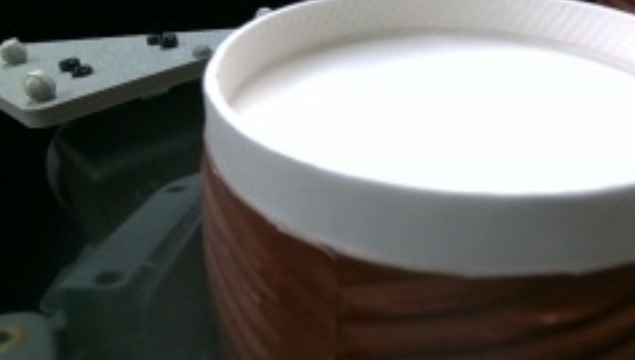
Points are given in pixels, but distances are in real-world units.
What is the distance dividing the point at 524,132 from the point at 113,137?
10.3 cm

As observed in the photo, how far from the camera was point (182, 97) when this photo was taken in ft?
0.501

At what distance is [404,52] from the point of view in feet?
0.297

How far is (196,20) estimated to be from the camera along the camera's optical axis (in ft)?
3.930

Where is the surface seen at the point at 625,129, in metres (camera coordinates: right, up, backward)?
(0.038, 0.006, -0.067)

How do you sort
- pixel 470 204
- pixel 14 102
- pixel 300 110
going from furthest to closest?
pixel 14 102
pixel 300 110
pixel 470 204

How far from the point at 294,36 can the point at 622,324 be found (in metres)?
0.061

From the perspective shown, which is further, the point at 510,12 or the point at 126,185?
the point at 126,185

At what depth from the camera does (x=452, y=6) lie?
0.096 meters

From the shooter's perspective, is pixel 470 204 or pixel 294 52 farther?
pixel 294 52

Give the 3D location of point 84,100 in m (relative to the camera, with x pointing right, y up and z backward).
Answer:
(-0.050, 0.018, -0.133)

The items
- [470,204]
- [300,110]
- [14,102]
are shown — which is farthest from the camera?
[14,102]

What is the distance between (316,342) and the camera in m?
0.063

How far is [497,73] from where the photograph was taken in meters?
0.083

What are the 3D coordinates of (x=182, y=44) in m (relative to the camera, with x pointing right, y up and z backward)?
(-0.034, 0.035, -0.155)

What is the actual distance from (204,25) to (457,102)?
1.194 metres

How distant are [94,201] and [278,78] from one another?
0.074 metres

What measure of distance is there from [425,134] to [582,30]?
3.7 cm

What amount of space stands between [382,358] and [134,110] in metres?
0.107

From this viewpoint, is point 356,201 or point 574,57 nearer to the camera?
point 356,201

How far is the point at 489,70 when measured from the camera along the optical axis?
84 mm

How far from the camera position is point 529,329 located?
56 millimetres

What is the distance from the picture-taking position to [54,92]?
0.443ft
